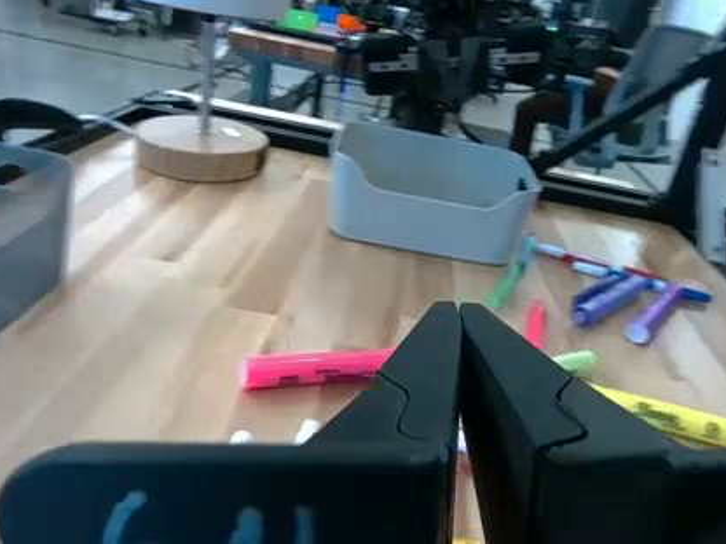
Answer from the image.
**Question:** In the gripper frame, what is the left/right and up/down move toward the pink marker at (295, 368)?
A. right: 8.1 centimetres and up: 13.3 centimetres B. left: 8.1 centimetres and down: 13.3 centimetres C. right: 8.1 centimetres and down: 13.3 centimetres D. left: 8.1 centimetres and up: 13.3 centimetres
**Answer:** B.

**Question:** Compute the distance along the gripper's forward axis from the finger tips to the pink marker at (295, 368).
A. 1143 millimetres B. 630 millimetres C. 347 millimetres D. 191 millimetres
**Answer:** D.

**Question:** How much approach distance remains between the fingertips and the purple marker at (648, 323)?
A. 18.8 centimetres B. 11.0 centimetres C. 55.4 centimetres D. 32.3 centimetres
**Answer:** D.

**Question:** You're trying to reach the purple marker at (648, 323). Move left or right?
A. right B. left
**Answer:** A.

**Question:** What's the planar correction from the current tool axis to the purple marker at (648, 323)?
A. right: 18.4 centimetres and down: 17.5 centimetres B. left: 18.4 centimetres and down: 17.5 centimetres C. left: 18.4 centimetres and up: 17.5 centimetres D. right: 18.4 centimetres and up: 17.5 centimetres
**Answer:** A.

